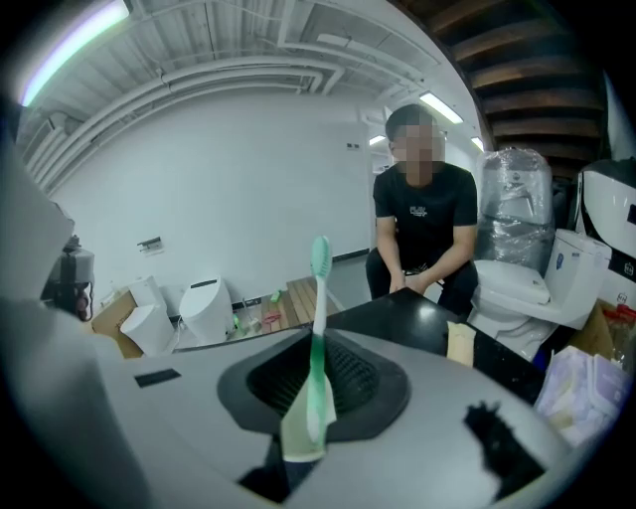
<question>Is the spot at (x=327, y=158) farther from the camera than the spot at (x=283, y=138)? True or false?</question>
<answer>true</answer>
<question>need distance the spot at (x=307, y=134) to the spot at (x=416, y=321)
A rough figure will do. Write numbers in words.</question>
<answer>two hundred one centimetres</answer>
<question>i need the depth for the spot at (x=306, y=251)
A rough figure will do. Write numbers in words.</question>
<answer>one hundred eighty-seven centimetres</answer>
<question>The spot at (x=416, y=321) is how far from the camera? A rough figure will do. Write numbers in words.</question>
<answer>twenty-two centimetres</answer>
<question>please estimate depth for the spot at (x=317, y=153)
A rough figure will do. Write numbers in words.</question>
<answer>one hundred fifty-nine centimetres</answer>
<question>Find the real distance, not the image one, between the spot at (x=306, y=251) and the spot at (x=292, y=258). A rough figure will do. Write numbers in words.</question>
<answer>twenty centimetres</answer>
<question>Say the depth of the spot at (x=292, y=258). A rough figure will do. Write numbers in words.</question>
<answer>one hundred eighty-three centimetres</answer>
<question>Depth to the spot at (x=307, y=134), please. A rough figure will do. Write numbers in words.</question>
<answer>one hundred forty-nine centimetres</answer>
